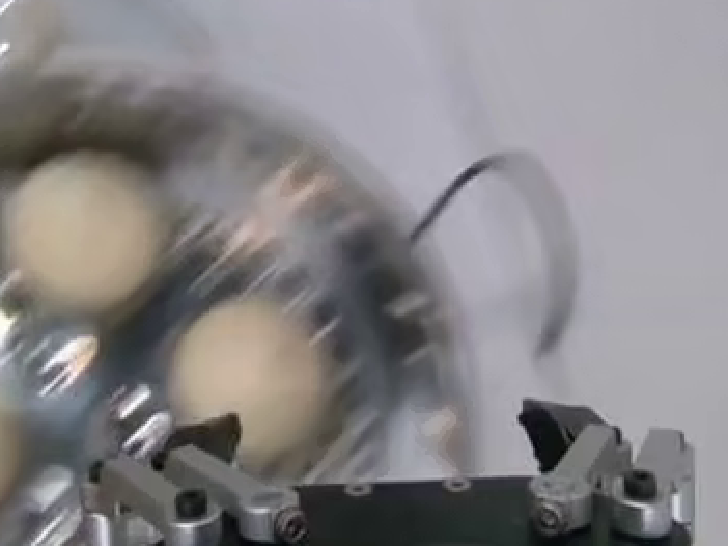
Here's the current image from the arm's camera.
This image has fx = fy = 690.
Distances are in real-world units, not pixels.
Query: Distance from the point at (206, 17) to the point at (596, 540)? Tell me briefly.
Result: Close to 66.5 cm.
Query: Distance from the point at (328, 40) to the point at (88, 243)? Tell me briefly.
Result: Close to 49.6 cm.
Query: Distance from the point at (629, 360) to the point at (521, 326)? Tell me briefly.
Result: Close to 13.9 cm.
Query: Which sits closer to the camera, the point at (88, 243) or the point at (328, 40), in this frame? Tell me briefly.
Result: The point at (88, 243) sits closer.
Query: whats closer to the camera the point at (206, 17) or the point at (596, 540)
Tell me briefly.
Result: The point at (596, 540), it seems.
